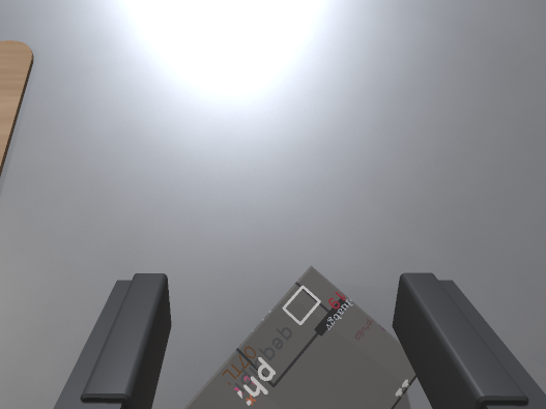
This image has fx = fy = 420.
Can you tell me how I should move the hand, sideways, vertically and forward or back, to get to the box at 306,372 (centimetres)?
0.8 right / 2.6 down / 0.0 forward
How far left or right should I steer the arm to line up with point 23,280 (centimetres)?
9.8 left
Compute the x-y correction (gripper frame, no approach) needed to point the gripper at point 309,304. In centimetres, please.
1.0 right / 1.2 down
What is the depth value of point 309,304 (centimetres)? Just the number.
13.2
